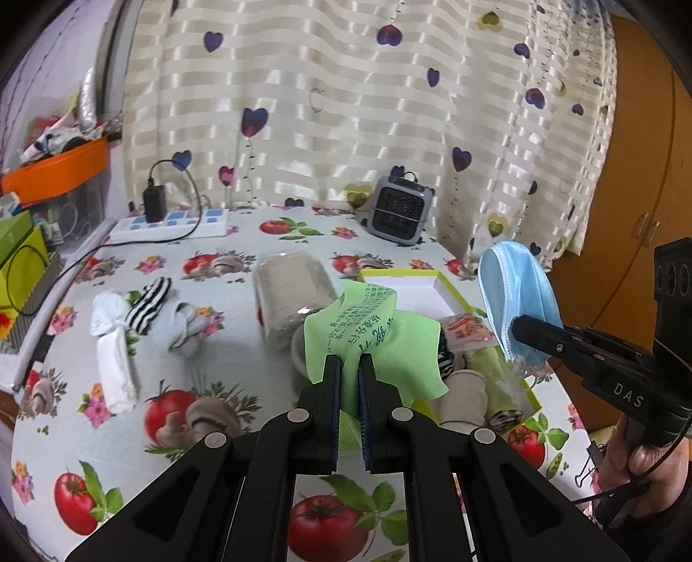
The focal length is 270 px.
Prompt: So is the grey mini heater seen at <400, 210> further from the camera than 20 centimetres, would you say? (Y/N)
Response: Y

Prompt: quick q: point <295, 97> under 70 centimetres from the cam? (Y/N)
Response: Y

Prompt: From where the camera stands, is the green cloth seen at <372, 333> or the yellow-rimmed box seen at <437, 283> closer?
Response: green cloth

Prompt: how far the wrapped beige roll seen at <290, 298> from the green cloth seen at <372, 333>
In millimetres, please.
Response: 153

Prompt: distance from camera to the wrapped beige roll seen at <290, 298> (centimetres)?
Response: 26.5

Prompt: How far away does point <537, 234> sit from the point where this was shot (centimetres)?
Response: 74.8

